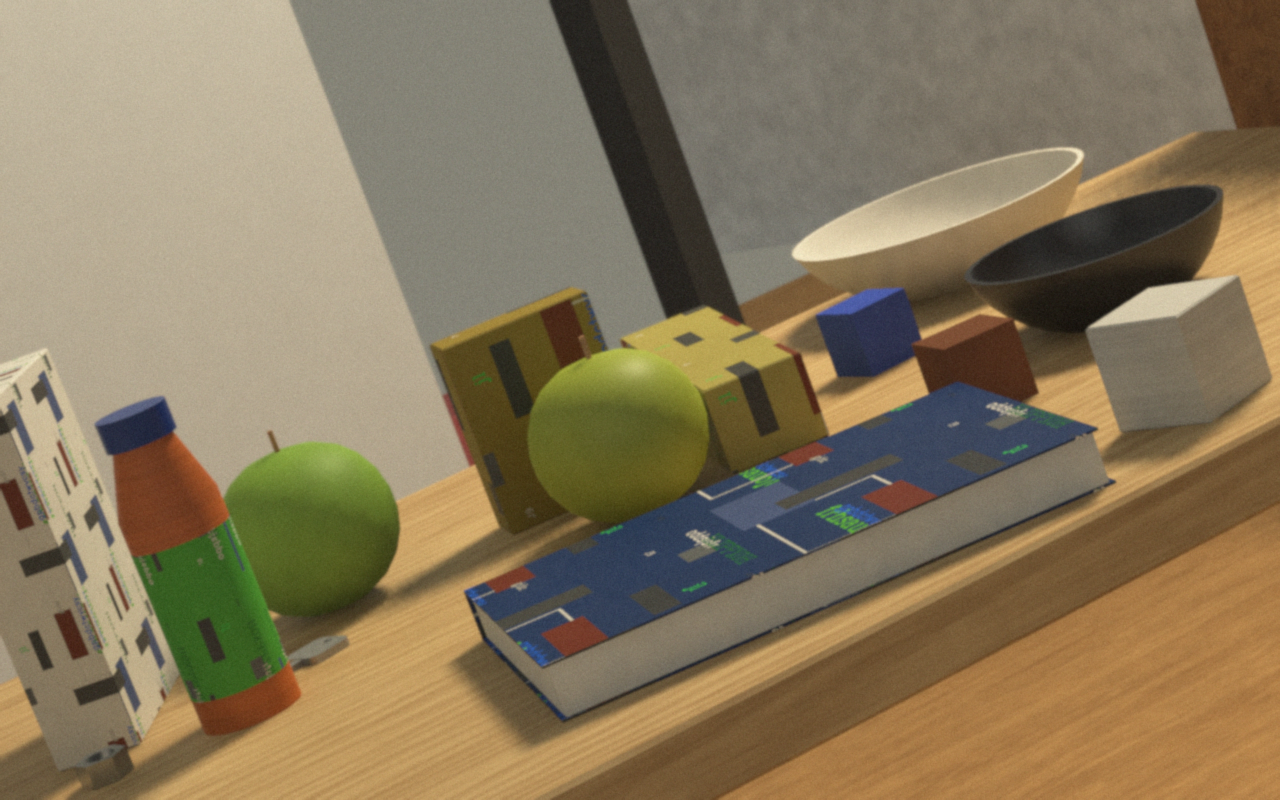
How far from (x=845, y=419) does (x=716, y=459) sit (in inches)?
2.38

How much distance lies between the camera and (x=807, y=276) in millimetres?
6429

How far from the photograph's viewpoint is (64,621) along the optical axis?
1245 mm

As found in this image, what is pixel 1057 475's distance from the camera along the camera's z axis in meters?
1.11

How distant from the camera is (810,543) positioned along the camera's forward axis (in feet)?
3.61

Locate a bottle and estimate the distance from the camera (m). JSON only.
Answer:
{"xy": [195, 573], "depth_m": 1.208}

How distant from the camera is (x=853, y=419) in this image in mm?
1356

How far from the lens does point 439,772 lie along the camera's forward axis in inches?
42.19

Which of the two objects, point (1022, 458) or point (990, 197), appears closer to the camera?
point (1022, 458)

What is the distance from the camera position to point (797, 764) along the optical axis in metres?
3.53

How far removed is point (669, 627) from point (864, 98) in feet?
18.01

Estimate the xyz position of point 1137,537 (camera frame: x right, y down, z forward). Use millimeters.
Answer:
(179, 49, 1096)

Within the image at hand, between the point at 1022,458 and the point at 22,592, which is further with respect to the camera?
the point at 22,592

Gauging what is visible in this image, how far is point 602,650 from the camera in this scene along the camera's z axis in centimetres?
107.7

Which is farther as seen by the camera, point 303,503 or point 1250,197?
point 1250,197

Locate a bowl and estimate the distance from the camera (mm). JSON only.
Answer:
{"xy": [1093, 240], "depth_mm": 1420}

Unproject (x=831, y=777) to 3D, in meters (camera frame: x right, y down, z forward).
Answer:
(0.217, 0.427, 3.444)

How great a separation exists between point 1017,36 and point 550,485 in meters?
4.92

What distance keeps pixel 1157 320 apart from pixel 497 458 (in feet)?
1.14
